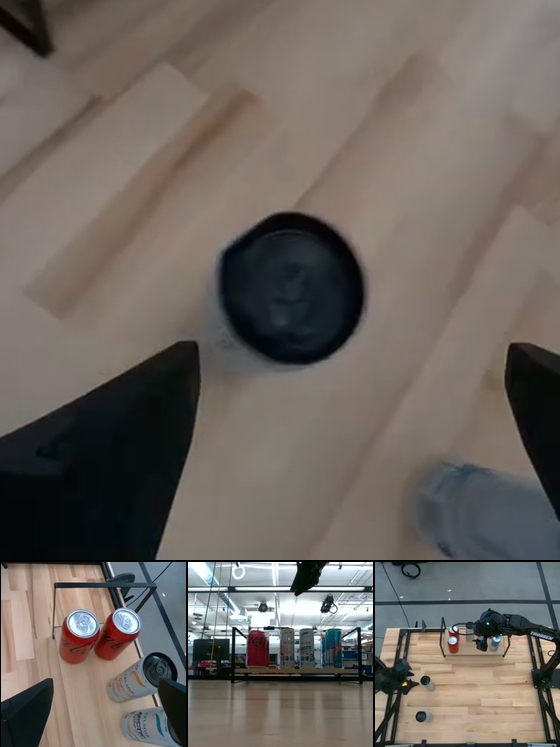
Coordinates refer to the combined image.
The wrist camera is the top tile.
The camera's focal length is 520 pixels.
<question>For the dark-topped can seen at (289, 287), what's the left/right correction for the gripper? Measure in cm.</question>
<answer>About 2.0 cm to the left.</answer>
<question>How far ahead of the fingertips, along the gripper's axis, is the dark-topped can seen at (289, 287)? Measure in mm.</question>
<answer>About 75 mm.</answer>
